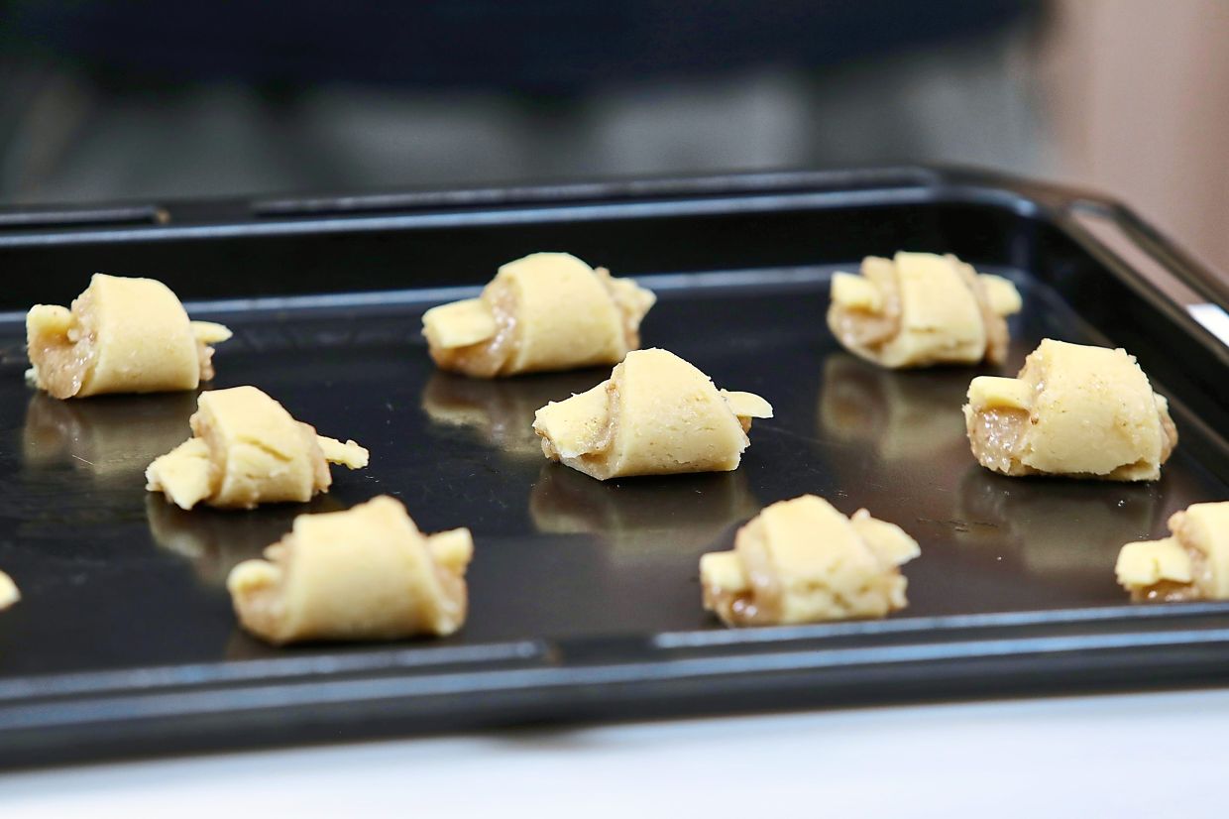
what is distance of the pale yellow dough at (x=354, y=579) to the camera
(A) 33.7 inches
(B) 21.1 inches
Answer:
(B)
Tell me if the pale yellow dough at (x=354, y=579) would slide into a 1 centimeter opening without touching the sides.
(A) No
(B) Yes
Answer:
(A)
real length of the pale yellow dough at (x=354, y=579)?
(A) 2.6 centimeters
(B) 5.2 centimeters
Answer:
(B)
